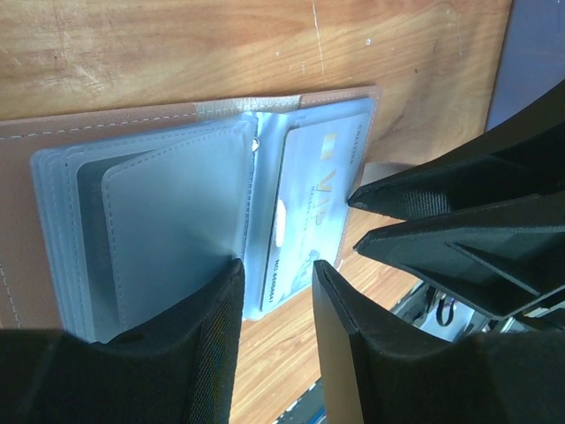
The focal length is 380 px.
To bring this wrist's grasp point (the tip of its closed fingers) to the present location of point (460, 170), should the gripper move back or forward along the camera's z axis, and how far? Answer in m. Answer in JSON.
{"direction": "forward", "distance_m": 0.024}

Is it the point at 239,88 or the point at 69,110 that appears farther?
the point at 239,88

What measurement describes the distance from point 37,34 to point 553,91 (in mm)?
194

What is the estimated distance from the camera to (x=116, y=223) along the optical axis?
0.10m

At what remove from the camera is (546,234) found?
0.16m

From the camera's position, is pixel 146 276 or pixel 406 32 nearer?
pixel 146 276

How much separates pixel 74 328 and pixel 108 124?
2.26 inches

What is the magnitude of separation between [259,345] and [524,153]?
0.528ft

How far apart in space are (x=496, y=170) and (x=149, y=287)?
15.6 cm

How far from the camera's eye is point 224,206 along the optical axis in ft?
0.42

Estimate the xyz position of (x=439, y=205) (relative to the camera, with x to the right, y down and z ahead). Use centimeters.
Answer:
(7.8, -0.3, 19.0)

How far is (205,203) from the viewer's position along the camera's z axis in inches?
4.75

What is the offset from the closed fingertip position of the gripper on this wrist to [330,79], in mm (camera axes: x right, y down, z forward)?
(22, -73, 4)

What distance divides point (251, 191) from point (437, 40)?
14.1cm

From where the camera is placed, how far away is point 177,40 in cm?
10.1

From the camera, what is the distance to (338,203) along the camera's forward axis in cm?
18.4

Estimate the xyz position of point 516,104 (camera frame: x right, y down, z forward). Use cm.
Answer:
(17.8, -8.2, 29.2)

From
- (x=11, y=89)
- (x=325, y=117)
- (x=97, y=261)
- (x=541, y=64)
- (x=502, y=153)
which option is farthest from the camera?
(x=541, y=64)

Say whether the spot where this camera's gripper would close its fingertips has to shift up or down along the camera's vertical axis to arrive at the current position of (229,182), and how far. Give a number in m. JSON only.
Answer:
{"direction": "up", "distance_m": 0.030}

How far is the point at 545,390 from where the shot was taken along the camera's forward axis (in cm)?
3.1

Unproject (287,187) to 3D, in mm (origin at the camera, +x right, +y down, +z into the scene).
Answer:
(2, -9, 147)

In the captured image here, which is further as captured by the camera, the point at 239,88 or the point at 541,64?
the point at 541,64

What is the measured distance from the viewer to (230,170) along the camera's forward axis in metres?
0.12

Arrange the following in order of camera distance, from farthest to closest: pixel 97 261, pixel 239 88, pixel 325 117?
pixel 325 117
pixel 239 88
pixel 97 261

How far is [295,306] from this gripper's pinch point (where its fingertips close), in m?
0.08

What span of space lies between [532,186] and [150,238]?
17.5 cm

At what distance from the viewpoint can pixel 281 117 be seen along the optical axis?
13.2cm
